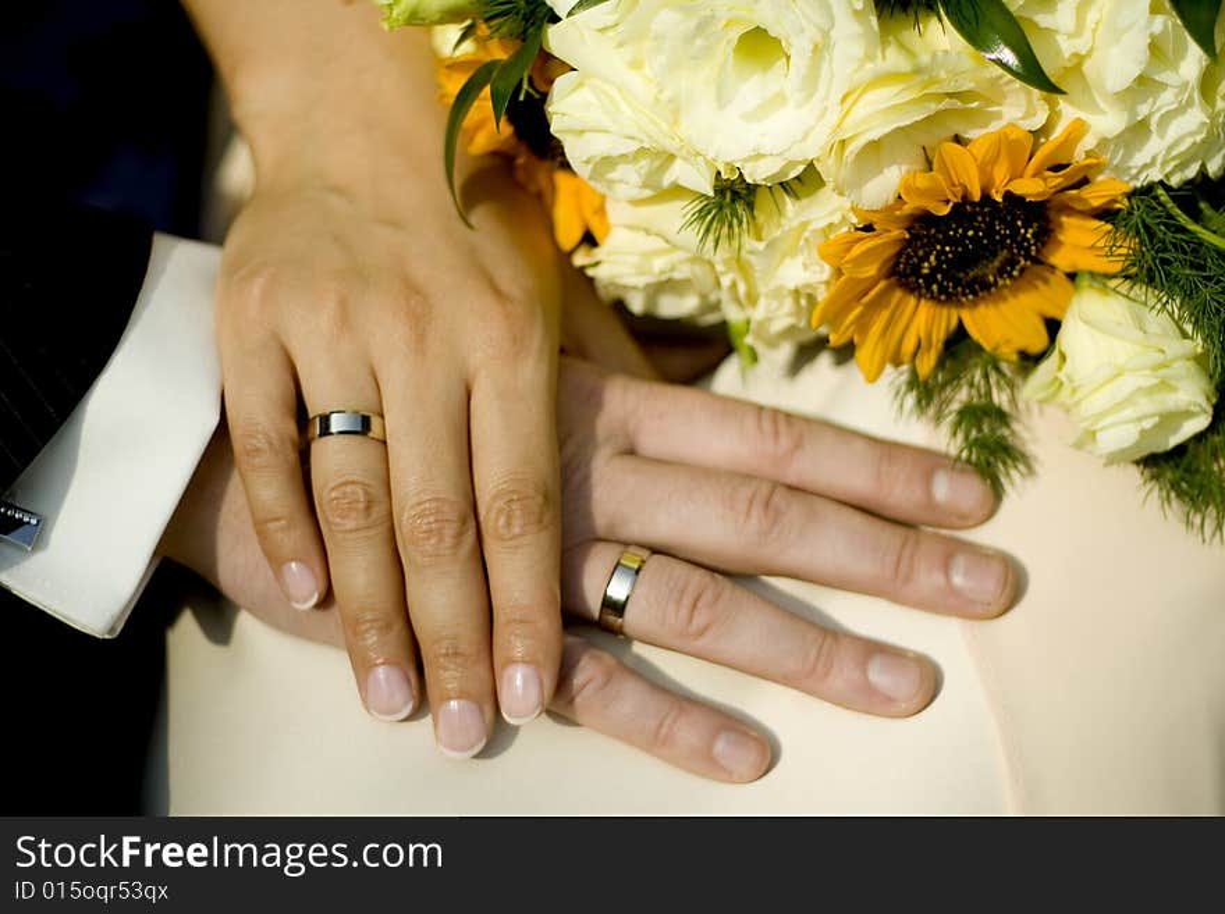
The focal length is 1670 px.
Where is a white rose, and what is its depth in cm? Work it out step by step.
Position in the image: (918, 107)
Edge pixels: (820, 166), (993, 66)
Apparent size = sqrt((993 - 820)^2 + (166 - 66)^2) = 200 px
Physical size ≈ 4.1 cm
Distance = focal length * physical size / apparent size = 1670 * 4.1 / 200 = 34.2 cm
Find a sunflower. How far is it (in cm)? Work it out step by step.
Position in the image: (972, 251)
Edge pixels: (830, 334), (1119, 181)
Apparent size = sqrt((1119 - 830)^2 + (334 - 181)^2) = 327 px
Physical size ≈ 7.4 cm
Distance = focal length * physical size / apparent size = 1670 * 7.4 / 327 = 37.8 cm
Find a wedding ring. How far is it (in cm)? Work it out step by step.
Position in the image: (621, 587)
Edge pixels: (606, 630), (636, 546)
Apparent size = sqrt((636 - 606)^2 + (630 - 546)^2) = 89 px
Physical size ≈ 2.3 cm
Distance = focal length * physical size / apparent size = 1670 * 2.3 / 89 = 43.2 cm
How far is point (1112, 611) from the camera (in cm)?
39.6
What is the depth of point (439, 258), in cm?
42.6
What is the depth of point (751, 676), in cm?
41.7
